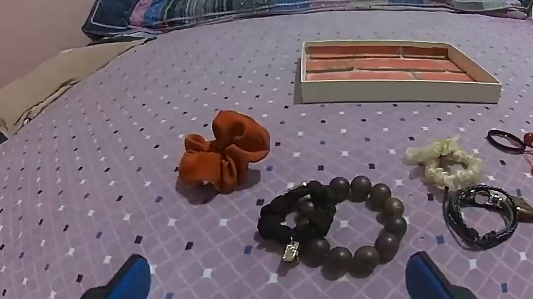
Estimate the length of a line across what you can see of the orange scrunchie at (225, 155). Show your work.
Actual size: about 8.8 cm
Edge pixels: (190, 186), (252, 117)
Size in the image = sqrt((252 - 190)^2 + (186 - 117)^2) = 93 px
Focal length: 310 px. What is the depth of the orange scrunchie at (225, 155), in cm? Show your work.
Distance = focal length * actual size / size in the image = 310 * 8.8 / 93 = 29.3 cm
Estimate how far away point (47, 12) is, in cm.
100.2
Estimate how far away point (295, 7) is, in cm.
114.7
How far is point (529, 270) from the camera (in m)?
0.178
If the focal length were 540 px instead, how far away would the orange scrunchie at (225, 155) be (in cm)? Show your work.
Distance = focal length * actual size / size in the image = 540 * 8.8 / 93 = 51.1 cm
